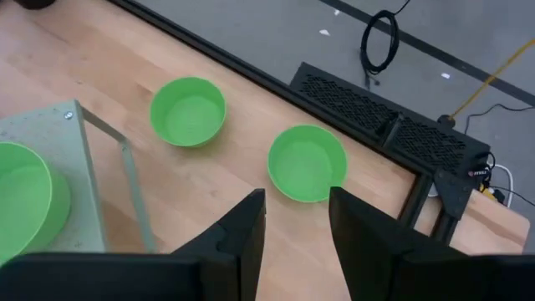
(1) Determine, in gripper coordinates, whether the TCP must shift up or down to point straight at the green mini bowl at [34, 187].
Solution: down
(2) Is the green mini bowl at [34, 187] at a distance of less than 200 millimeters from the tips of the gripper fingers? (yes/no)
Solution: no
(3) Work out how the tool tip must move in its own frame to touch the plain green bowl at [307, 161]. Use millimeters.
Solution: 52 millimeters right, 115 millimeters down and 312 millimeters forward
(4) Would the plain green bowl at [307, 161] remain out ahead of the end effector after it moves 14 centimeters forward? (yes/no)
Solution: yes
